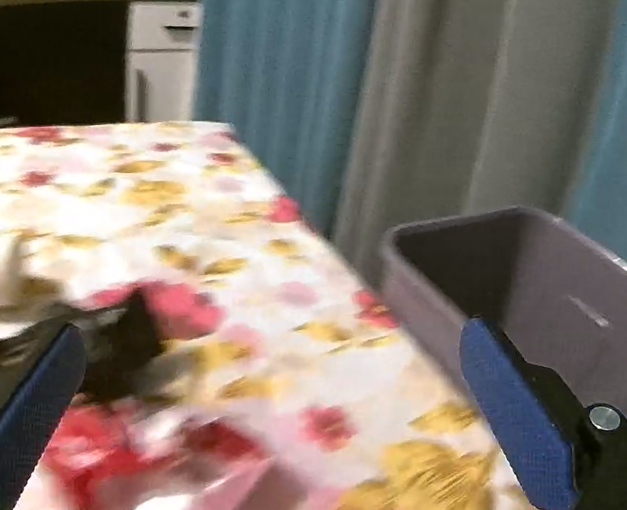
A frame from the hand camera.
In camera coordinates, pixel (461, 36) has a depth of 44 cm.
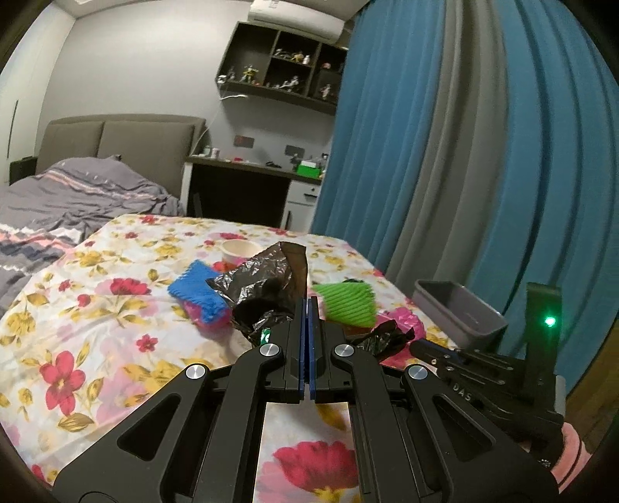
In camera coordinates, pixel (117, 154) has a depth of 128 cm.
